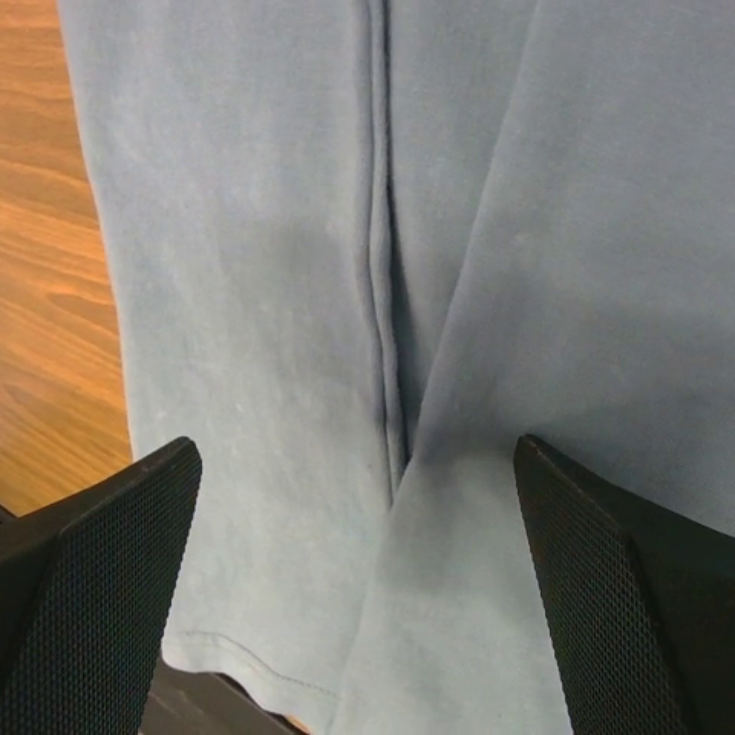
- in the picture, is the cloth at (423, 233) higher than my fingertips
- Yes
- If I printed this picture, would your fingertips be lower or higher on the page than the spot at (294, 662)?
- Higher
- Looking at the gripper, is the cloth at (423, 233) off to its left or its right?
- Right
